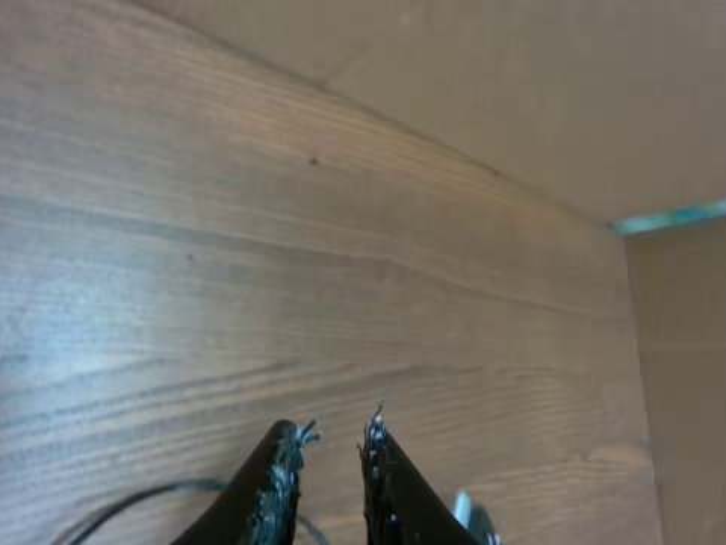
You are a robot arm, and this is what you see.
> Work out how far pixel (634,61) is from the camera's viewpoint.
45.3 centimetres
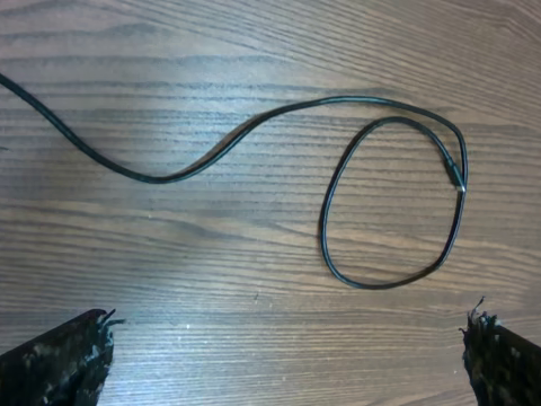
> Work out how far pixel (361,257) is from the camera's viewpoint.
31.5 centimetres
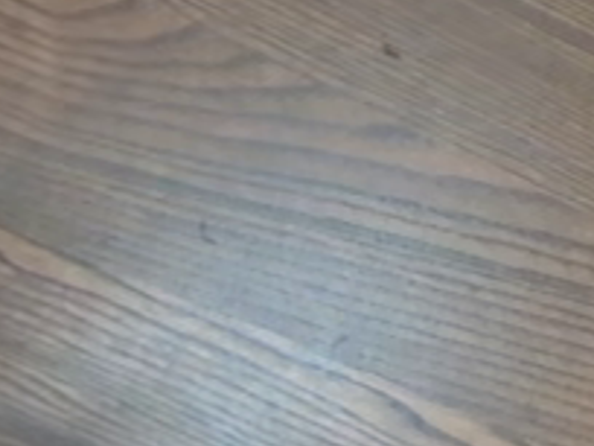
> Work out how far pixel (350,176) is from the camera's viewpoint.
45.3 centimetres
